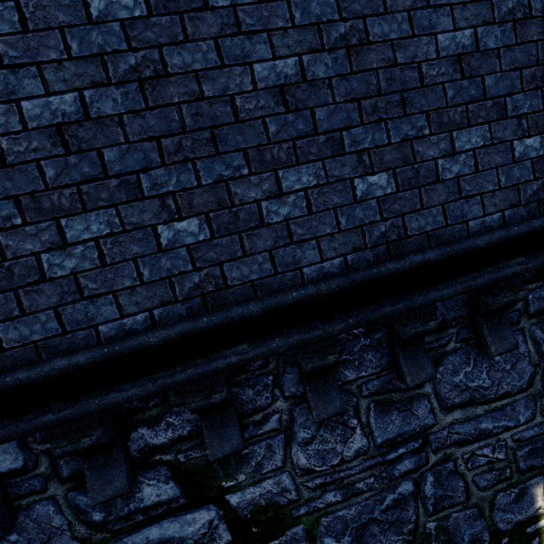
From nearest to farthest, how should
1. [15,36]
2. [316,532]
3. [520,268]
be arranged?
[15,36]
[520,268]
[316,532]

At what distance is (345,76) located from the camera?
80.3 inches

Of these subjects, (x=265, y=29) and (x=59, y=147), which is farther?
(x=265, y=29)

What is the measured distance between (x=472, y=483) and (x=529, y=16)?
4673 mm

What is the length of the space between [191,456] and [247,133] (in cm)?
286

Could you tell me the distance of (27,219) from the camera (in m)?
1.75

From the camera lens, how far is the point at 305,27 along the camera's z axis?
196 centimetres

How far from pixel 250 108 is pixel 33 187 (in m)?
1.52

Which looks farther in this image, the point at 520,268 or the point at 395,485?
the point at 395,485

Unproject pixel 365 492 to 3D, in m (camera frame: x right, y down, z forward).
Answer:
(1.00, 2.37, 2.92)

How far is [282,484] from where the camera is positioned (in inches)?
108

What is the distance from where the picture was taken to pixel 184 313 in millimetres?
1969

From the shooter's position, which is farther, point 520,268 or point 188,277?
point 520,268

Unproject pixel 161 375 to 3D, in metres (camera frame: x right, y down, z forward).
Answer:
(-0.84, 0.78, 2.06)

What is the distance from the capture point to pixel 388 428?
2.91 m

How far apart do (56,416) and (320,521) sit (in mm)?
2740

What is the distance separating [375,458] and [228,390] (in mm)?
1840

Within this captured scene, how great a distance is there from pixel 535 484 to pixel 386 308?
3351 mm

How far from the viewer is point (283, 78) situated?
1.96m

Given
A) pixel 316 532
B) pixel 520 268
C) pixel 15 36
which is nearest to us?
pixel 15 36

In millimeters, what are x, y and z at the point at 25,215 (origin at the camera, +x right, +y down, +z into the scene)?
(-1589, -364, 1750)

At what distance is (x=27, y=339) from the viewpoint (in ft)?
5.93

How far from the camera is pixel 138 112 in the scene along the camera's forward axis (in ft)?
5.97
